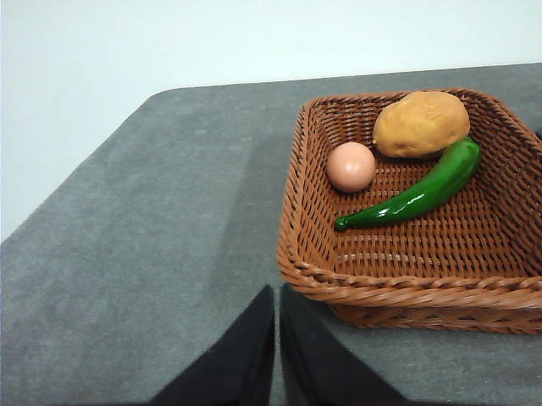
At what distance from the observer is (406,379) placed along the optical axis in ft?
0.71

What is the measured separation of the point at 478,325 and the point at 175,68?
0.65 m

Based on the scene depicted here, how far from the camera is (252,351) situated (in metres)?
0.08

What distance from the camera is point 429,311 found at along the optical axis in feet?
0.70

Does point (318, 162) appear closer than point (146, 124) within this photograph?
Yes

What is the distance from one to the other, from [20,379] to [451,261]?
29.2 centimetres

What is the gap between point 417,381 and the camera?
214 millimetres

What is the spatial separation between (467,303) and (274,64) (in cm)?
59.7

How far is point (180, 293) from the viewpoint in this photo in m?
0.28

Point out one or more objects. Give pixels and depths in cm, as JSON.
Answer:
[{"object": "green chilli pepper", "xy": [419, 193], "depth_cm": 30.5}, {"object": "orange-yellow rounded fruit", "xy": [421, 124], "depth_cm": 35.2}, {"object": "pale pinkish fruit", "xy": [351, 166], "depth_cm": 33.2}, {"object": "wicker basket", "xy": [406, 292], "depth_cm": 19.0}]

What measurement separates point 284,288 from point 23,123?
84.9 cm

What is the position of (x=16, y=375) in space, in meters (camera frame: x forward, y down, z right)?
(0.238, 0.107, -0.162)

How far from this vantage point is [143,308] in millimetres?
275

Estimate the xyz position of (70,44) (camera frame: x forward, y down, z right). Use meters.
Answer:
(0.688, -0.284, -0.368)

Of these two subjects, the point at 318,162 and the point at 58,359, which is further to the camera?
the point at 318,162

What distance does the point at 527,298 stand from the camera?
7.14 inches

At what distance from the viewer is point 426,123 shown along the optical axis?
35.2 centimetres

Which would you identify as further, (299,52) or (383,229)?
(299,52)
